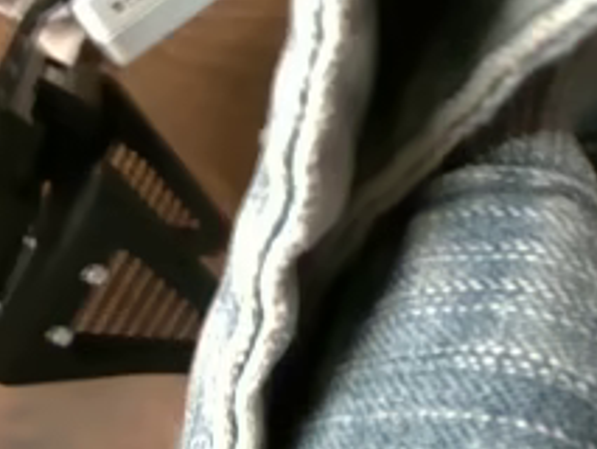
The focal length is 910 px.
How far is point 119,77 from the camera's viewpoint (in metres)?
0.504

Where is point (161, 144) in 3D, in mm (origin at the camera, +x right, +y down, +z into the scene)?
(-52, -30, 343)

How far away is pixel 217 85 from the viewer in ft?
1.410

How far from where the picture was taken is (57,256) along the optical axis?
23.8 cm

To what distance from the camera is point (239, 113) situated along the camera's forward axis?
41.0 cm

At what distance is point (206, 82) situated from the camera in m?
0.439

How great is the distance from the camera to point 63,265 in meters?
0.239

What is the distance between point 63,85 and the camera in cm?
28.7

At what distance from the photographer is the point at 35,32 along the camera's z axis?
0.918 ft

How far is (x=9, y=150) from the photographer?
243 millimetres
